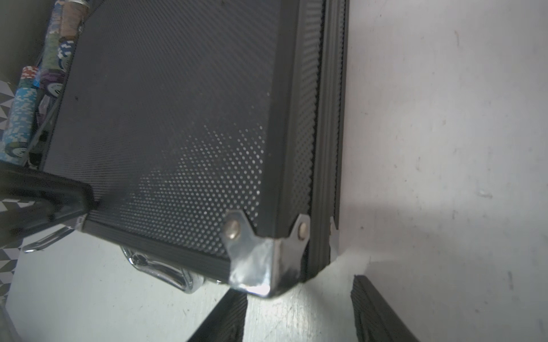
(1) Estimate how far from the lens the spot at pixel column 118, row 239 is. A rough figure will do.
Solution: 10 centimeters
(2) Tell me: the spot at pixel column 223, row 31 or the spot at pixel column 390, row 325, which is nearer the camera?
Solution: The spot at pixel column 390, row 325
(3) Which of the spot at pixel column 285, row 14 and the spot at pixel column 74, row 253 is at the front, depth-wise?
Solution: The spot at pixel column 285, row 14
(4) From where this photo was taken, how far away is the spot at pixel column 203, row 204? A rough figure will do.
Solution: 7 centimeters
(5) Tell me how far it is between the spot at pixel column 74, row 253 and the spot at pixel column 285, row 14. A rough figure will do.
Solution: 37 centimeters
